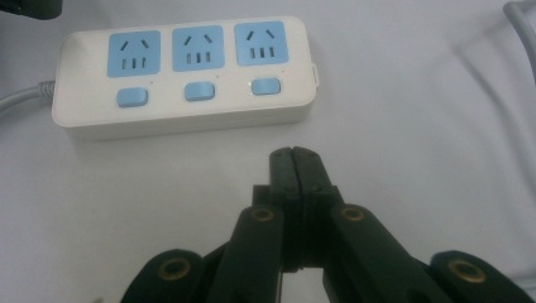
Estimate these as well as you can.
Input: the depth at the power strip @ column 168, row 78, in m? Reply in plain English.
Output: Along the camera's viewing axis, the power strip @ column 168, row 78 is 0.175 meters out.
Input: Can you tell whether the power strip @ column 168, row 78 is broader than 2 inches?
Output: yes
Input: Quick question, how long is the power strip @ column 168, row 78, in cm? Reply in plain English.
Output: The overall length of the power strip @ column 168, row 78 works out to 16.5 centimeters.
